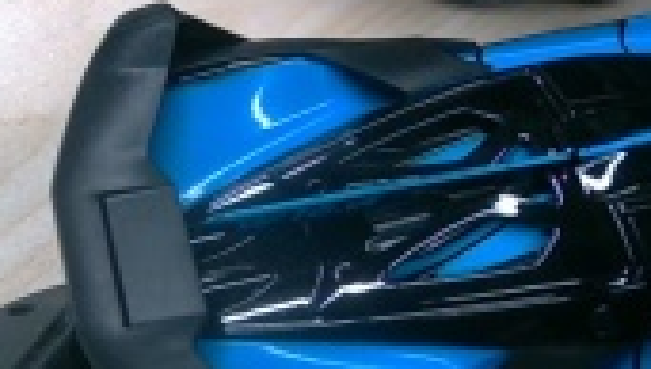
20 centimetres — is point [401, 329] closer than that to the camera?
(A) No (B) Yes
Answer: (B) Yes
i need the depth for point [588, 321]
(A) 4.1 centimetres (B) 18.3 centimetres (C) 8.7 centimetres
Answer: (C) 8.7 centimetres
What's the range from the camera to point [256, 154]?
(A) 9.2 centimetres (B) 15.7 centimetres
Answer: (A) 9.2 centimetres
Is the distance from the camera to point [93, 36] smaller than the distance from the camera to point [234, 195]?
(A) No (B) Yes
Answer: (A) No
